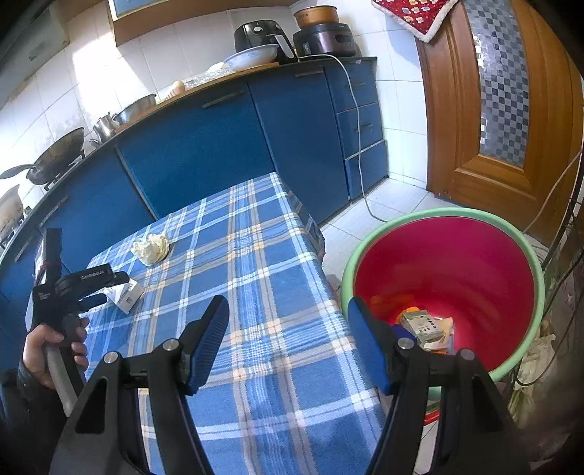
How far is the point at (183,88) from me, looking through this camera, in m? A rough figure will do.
0.54m
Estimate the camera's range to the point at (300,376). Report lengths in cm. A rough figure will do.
15cm
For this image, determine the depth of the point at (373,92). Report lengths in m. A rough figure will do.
0.96m
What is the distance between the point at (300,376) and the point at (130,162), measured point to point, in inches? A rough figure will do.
27in
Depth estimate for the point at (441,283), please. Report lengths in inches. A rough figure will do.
13in
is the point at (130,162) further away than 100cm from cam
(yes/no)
no
